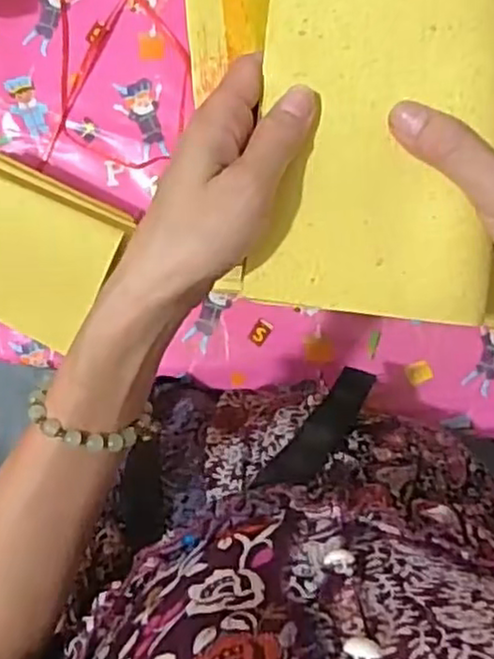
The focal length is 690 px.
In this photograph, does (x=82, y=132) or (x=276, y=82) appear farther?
(x=82, y=132)

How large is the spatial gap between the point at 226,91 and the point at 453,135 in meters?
0.099

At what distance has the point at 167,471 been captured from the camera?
45.6cm

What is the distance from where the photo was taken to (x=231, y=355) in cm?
62.7

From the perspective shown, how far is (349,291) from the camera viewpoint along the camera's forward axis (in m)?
0.323

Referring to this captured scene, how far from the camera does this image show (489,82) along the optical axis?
0.313 m

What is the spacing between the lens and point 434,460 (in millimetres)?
473

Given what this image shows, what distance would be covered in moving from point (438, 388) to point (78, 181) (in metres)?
0.371

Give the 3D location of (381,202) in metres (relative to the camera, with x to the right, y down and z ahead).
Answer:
(0.060, -0.060, 0.324)

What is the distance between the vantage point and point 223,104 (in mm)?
301

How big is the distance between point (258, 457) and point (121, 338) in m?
0.180

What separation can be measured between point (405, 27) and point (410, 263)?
0.345ft

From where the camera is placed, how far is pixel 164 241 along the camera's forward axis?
28.5 centimetres

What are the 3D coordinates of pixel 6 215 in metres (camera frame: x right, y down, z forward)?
(-0.181, -0.086, 0.492)

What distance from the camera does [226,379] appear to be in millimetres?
628

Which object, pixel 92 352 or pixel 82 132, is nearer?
pixel 92 352

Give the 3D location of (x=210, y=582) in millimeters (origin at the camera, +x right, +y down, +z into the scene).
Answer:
(-17, 104, 294)

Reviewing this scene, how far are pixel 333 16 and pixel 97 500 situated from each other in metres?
0.256

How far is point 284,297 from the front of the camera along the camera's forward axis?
1.045 ft

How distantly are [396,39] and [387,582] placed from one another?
23.4 cm
